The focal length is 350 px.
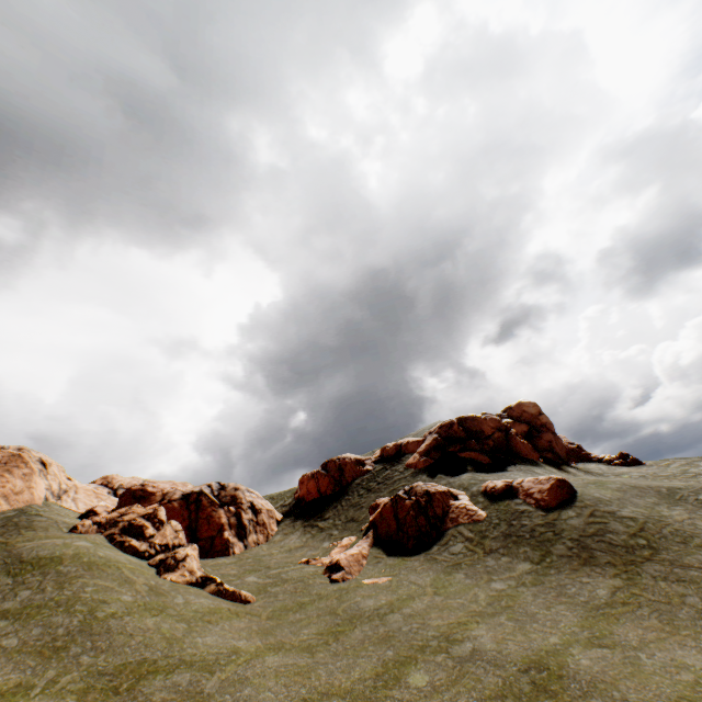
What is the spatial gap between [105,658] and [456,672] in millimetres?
9890

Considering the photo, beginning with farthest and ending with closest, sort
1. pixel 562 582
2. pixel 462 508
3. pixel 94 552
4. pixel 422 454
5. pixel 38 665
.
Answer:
pixel 422 454
pixel 462 508
pixel 94 552
pixel 562 582
pixel 38 665

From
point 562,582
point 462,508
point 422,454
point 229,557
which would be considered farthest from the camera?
point 422,454

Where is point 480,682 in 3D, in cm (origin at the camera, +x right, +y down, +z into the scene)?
(337, 861, 911)

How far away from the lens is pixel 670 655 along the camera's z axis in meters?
9.31

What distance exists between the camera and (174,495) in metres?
27.3

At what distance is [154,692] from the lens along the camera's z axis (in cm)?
903

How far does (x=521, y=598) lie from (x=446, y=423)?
1927cm

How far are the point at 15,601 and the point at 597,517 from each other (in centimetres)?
2388

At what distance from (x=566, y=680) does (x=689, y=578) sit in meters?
7.63

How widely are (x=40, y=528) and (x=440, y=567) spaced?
2096 cm

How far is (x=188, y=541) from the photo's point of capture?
24453 millimetres

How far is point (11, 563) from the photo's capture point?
544 inches

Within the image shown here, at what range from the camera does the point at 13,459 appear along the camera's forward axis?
25281 millimetres

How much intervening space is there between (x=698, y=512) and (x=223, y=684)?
21.6 metres

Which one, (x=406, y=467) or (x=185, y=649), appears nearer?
(x=185, y=649)

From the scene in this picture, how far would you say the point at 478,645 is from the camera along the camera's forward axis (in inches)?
421

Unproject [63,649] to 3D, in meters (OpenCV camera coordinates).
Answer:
(-8.21, 8.52, 10.01)

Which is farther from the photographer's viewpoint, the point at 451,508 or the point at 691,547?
the point at 451,508

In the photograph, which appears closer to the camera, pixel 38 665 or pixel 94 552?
pixel 38 665

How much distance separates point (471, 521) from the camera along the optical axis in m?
20.2

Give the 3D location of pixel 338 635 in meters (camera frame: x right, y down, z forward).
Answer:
(-0.45, 10.04, 12.38)

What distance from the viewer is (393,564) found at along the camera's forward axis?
18.6 meters
